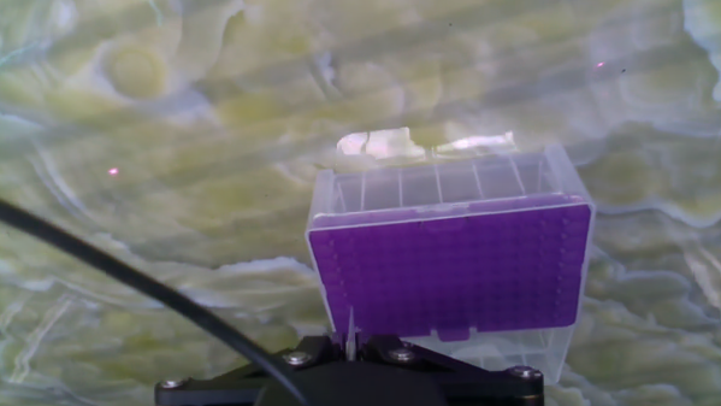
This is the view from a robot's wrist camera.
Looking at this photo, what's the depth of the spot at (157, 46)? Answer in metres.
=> 0.229 metres
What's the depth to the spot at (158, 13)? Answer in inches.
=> 8.7 inches
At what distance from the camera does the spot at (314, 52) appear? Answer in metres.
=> 0.229 metres
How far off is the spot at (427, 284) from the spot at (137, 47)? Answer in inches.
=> 6.5 inches
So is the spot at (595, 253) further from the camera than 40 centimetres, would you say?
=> no
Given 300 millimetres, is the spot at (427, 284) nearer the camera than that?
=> yes
